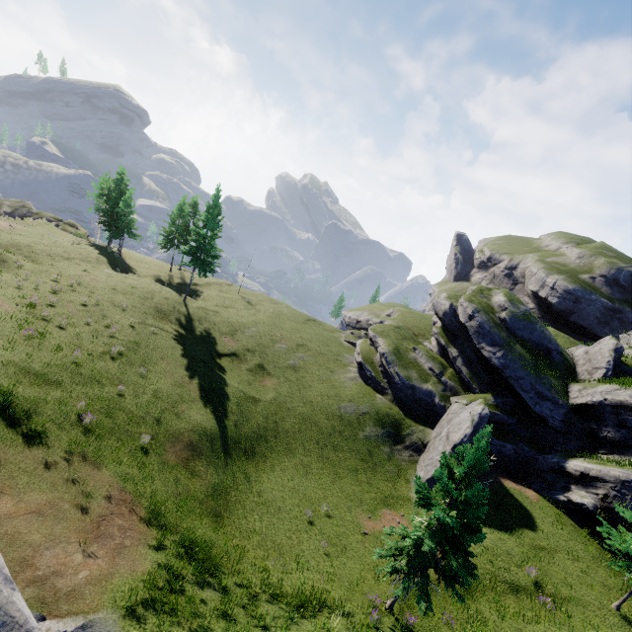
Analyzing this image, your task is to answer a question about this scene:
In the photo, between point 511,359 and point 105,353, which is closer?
point 105,353

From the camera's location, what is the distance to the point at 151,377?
2523 centimetres

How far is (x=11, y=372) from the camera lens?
16.5m

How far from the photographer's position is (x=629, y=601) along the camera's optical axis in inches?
661

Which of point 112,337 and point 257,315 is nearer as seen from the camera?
point 112,337

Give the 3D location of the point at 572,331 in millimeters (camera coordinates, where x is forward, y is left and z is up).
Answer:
(48906, -39660, -2369)

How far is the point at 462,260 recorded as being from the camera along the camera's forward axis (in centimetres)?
6988

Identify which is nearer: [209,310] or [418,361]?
[418,361]

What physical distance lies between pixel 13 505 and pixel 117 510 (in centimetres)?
389

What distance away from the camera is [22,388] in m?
16.1

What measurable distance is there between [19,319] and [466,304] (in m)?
39.1

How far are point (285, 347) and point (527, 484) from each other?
28820mm

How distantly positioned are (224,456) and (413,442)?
18427mm

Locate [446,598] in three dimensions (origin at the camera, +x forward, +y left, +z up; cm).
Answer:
(1802, -746, -1613)

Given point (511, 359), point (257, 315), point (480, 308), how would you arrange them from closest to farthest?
1. point (511, 359)
2. point (480, 308)
3. point (257, 315)

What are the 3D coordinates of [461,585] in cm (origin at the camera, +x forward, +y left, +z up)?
(1291, -595, -1099)

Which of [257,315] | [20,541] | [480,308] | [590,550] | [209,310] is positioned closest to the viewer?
[20,541]

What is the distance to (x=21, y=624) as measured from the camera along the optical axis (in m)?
2.69

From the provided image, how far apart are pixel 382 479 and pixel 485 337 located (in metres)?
17.3

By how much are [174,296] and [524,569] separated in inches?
1650

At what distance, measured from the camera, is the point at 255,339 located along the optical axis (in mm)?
40531

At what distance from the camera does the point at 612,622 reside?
16953 millimetres

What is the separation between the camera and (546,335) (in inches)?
1236
